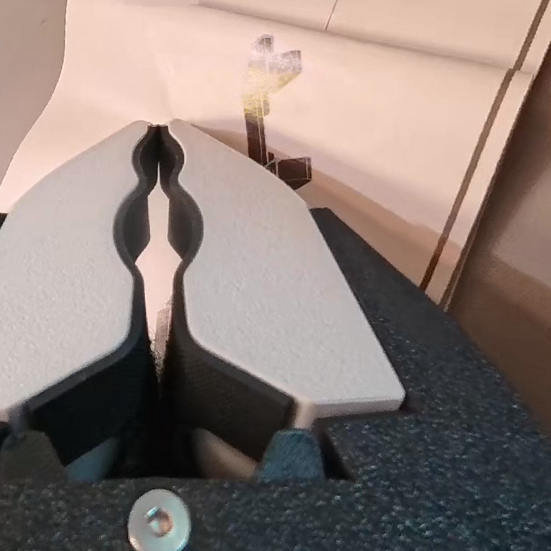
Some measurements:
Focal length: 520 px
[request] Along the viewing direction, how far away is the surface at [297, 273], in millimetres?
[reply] 87 mm
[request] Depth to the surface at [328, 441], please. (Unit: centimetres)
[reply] 6.9 cm
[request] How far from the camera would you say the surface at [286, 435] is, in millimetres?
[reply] 67 mm
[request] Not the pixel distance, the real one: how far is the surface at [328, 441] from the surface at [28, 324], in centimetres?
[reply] 4.2 cm
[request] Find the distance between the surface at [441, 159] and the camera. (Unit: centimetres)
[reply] 12.1 cm
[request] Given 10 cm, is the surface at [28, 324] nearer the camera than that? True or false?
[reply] True
